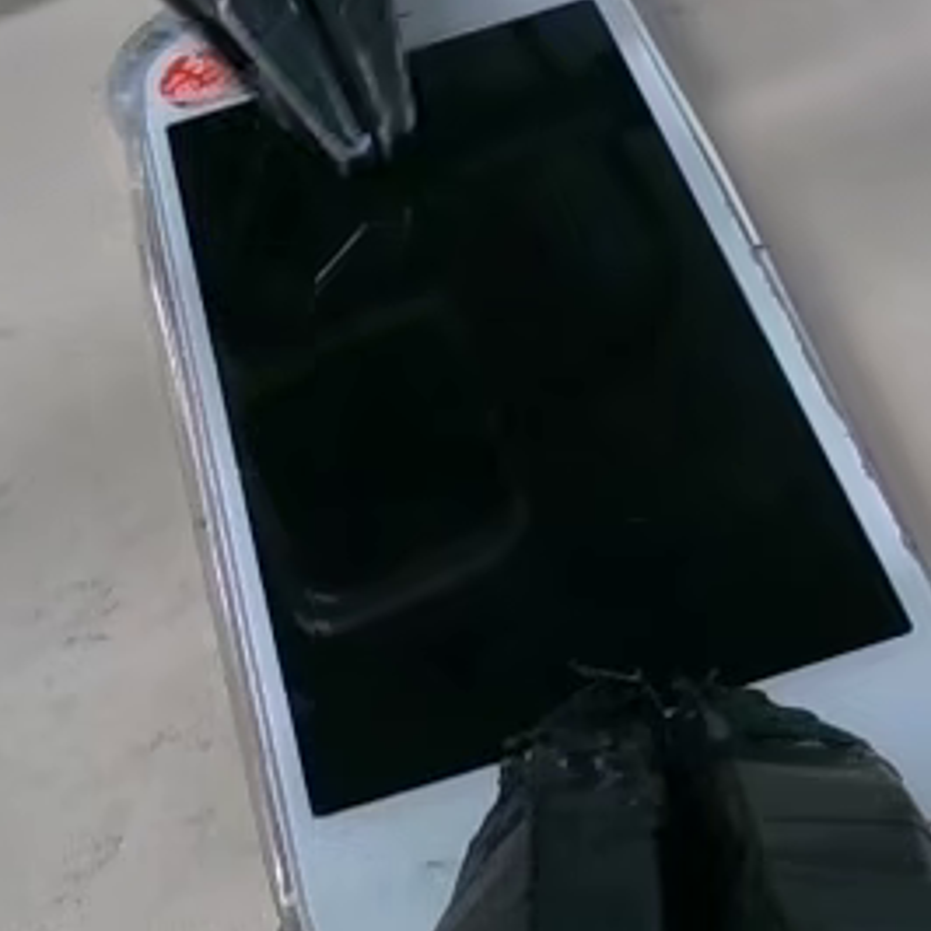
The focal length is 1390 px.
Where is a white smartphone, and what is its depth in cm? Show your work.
Pixel: (519, 442)
Opposite edges: (201, 529), (831, 399)
Size in the image = sqrt((831 - 201)**2 + (529 - 399)**2) = 643 px
Physical size ~ 6.0 cm
Distance = focal length * physical size / size in the image = 1390 * 6.0 / 643 = 13.0 cm
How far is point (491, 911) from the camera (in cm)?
7.1
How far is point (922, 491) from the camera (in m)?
0.122
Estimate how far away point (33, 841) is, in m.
0.123
